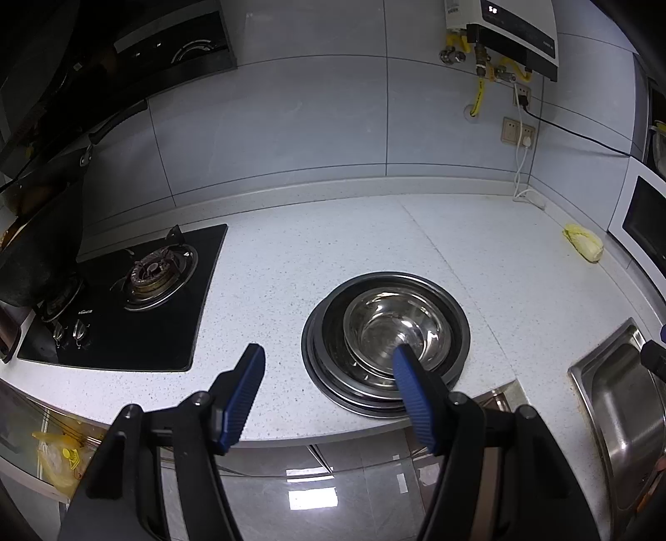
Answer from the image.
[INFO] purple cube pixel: No purple cube in this image.
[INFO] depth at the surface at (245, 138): 52 cm.
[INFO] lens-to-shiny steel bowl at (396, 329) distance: 33 cm.
